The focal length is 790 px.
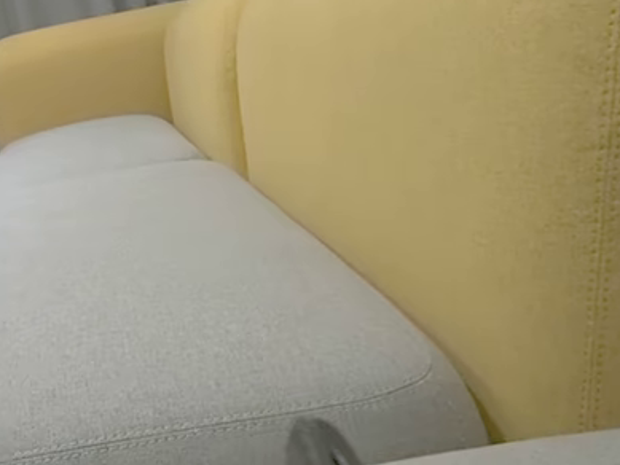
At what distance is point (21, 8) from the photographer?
10.921 ft

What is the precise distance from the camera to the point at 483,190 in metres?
0.598

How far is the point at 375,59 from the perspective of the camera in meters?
0.795

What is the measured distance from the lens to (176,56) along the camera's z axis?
2267 mm

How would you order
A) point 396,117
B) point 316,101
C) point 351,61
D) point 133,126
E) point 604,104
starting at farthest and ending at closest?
point 133,126, point 316,101, point 351,61, point 396,117, point 604,104

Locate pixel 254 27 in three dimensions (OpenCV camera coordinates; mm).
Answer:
(-96, -323, 1349)

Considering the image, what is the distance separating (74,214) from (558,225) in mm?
732

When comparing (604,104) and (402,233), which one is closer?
(604,104)

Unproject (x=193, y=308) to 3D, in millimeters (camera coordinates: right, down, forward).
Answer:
(-94, 61, 651)

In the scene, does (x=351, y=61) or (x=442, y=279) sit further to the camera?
(x=351, y=61)

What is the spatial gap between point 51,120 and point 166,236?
1.886 metres

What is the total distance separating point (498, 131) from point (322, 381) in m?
0.197

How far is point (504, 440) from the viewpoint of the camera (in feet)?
1.954

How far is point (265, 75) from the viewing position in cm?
130.0

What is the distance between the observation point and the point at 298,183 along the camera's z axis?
114.2 cm

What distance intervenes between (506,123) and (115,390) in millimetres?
310

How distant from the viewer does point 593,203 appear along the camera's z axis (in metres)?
0.515

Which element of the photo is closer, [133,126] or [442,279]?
[442,279]

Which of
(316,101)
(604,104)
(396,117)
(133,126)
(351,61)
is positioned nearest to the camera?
(604,104)

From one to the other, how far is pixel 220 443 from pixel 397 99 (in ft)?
1.190

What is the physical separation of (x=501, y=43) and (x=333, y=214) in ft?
1.380

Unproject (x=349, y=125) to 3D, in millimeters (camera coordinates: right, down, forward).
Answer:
(36, -107, 877)

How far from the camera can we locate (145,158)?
5.333 ft
